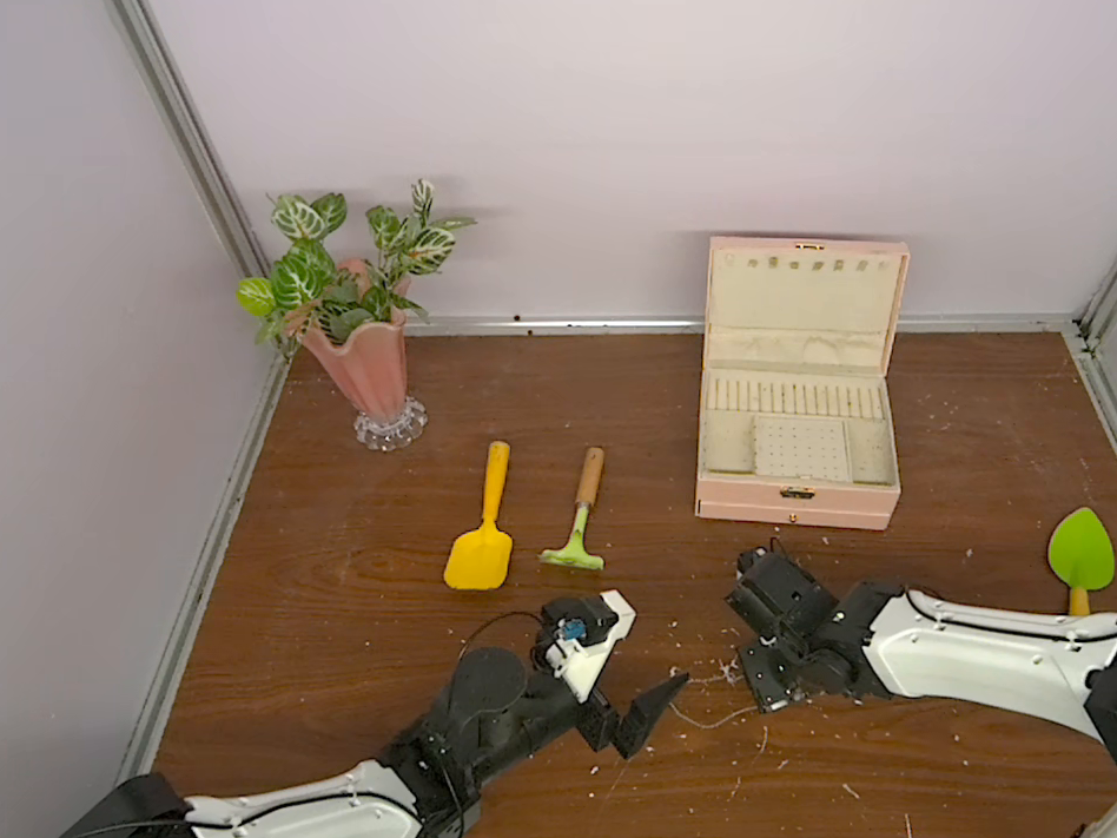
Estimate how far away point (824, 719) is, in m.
0.877
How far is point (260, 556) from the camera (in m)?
1.013
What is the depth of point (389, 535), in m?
1.027
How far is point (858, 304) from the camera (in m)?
1.023
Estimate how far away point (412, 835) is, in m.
0.609
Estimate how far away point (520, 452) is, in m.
1.087
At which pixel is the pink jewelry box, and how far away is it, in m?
(800, 416), 1.049 m
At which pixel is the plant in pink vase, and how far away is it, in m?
(355, 315), 0.966 m
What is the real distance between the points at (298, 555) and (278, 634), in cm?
9.7
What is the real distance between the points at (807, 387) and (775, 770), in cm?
45.4
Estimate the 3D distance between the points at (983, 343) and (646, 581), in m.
0.626
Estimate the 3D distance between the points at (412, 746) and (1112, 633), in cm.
51.3
